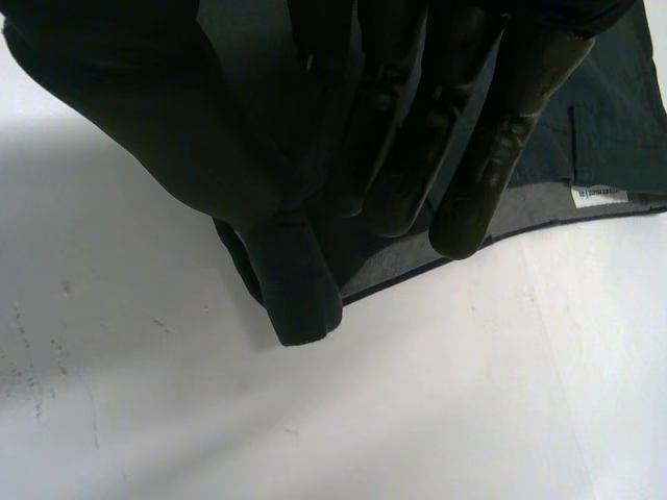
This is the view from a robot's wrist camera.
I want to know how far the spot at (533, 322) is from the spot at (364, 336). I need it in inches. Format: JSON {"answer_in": 5}
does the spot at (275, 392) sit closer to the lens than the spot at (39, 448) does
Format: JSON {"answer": false}
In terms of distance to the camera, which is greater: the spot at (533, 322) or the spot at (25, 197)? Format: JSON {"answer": "spot at (533, 322)"}
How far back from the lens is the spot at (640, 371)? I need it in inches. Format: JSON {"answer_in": 11}
